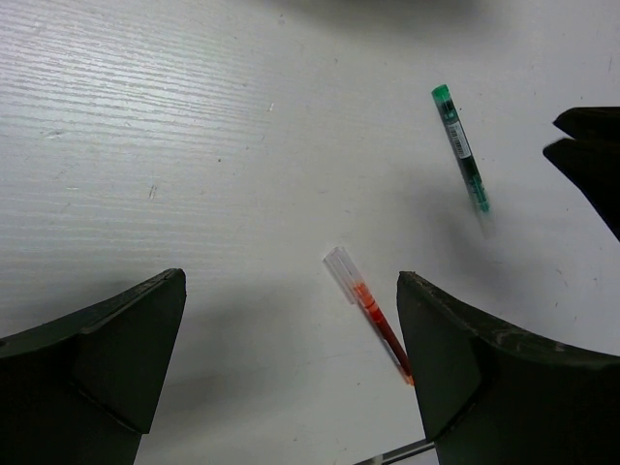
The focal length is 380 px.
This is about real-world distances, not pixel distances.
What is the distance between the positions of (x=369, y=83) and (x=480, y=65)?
0.12 metres

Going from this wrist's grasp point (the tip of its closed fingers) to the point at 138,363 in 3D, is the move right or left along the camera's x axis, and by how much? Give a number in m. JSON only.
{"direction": "left", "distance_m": 0.042}

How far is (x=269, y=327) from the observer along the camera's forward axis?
0.24 m

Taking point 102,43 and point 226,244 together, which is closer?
point 102,43

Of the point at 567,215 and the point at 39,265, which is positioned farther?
the point at 567,215

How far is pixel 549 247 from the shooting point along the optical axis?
0.39 m

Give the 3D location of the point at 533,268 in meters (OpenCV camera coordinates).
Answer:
(0.232, 0.033, 0.379)

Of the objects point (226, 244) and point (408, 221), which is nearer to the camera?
point (226, 244)

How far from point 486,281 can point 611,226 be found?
155 millimetres

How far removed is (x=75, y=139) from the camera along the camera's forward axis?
17.6 cm

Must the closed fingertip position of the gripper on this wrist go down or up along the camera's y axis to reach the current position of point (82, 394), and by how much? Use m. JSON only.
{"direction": "down", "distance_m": 0.018}

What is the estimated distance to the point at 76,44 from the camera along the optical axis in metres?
0.17

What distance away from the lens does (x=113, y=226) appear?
0.19m

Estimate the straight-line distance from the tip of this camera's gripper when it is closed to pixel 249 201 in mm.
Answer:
86

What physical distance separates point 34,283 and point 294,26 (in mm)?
195

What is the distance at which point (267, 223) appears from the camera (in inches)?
9.06

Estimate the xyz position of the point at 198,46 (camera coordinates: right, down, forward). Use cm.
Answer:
(-5.5, -9.9, 19.7)

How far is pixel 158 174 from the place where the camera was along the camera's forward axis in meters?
0.20

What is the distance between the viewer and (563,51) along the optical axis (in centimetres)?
35.7

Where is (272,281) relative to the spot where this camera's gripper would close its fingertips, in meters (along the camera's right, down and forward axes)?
(-0.013, 0.011, 0.087)

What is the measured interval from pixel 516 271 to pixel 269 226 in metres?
0.27

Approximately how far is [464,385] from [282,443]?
20.7 cm

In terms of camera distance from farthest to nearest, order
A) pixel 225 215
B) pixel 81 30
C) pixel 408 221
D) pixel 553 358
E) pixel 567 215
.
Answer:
pixel 567 215 > pixel 408 221 > pixel 225 215 > pixel 81 30 > pixel 553 358

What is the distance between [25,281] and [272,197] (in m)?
0.13

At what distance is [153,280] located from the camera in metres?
0.13

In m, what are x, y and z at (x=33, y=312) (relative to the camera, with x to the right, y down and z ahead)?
(-0.127, 0.036, 0.177)

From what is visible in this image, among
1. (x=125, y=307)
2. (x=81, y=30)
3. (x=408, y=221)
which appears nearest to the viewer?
(x=125, y=307)
